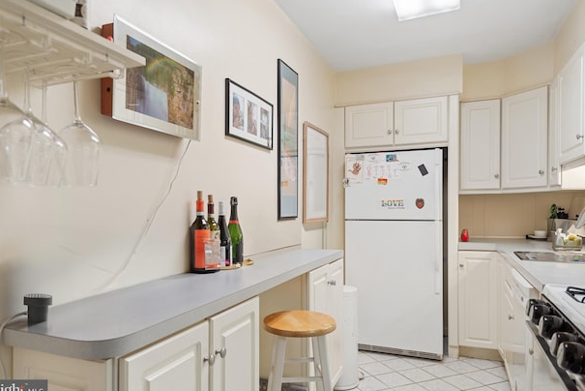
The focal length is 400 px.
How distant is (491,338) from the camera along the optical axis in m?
3.20

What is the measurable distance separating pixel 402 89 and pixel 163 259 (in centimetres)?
271

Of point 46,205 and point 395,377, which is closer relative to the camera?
point 46,205

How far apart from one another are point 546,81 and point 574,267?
1731mm

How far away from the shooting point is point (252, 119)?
89.5 inches

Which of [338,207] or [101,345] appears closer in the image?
[101,345]

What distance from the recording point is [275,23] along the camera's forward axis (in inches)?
103

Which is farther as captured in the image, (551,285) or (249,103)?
(249,103)

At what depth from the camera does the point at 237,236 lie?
2016mm

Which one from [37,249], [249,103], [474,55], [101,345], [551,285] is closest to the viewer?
[101,345]

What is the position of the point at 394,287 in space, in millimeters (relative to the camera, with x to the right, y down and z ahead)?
(839, 756, 3311)

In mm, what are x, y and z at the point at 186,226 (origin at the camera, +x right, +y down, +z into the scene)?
(-455, 134, 1723)

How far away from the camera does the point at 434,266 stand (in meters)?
3.20

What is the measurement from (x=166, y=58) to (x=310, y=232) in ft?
6.59

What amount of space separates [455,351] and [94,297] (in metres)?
2.98

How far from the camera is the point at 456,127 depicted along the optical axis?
333 centimetres

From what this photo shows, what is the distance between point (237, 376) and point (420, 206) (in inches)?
90.4

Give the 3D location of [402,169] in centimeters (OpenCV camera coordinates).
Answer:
(90, -21, 330)

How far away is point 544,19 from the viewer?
9.25 feet

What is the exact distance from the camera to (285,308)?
2.14m

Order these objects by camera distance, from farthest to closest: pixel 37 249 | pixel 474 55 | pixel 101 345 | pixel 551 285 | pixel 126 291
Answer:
pixel 474 55
pixel 551 285
pixel 126 291
pixel 37 249
pixel 101 345

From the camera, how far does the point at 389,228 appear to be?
132 inches

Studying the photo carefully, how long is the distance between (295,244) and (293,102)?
1.01m
